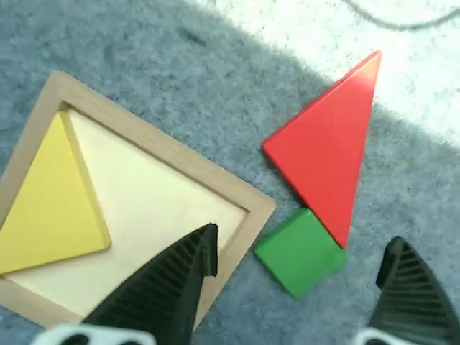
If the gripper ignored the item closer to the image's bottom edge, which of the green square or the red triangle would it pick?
the red triangle
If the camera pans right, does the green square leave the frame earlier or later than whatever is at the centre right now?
later
